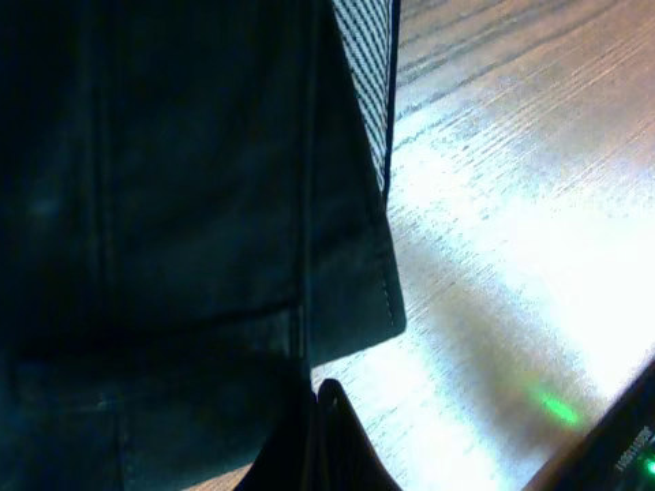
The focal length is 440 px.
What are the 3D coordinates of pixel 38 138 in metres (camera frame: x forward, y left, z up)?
(0.095, 0.063, 0.023)

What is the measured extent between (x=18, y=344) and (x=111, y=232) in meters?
0.04

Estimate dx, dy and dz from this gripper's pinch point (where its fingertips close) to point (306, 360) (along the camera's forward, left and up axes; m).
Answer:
(0.053, 0.005, -0.005)

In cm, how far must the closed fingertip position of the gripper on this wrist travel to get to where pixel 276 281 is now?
4.8

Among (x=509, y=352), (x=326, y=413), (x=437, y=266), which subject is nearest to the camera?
(x=326, y=413)

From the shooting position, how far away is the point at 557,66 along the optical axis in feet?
0.59

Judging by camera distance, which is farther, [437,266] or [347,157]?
[437,266]

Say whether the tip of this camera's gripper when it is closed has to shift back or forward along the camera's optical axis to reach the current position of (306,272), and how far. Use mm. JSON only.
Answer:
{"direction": "forward", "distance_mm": 43}

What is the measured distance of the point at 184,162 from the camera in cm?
11.3

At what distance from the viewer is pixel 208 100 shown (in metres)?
0.11

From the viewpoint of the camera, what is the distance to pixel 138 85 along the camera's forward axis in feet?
0.33

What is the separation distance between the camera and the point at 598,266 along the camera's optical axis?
25.5 centimetres

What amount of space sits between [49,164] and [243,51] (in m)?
0.05

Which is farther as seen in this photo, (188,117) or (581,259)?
(581,259)

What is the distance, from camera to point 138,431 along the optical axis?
4.87 inches

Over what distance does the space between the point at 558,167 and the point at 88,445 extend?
0.687 ft

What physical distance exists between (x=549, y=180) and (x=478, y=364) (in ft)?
0.31

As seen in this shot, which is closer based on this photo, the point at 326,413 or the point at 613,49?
the point at 326,413

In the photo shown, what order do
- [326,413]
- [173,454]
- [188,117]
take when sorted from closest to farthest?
[326,413]
[188,117]
[173,454]

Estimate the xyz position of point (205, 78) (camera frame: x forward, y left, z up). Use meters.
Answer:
(0.109, 0.030, 0.041)

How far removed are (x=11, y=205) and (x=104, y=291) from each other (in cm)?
2.9

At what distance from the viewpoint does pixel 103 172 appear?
0.10 meters

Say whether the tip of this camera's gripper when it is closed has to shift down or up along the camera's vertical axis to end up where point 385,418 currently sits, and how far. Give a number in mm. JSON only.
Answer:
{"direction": "down", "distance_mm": 40}

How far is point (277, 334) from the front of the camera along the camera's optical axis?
0.14 metres

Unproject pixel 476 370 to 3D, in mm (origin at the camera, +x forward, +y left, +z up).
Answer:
(219, -74, -62)

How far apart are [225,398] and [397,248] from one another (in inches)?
3.05

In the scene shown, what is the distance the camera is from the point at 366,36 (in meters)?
0.13
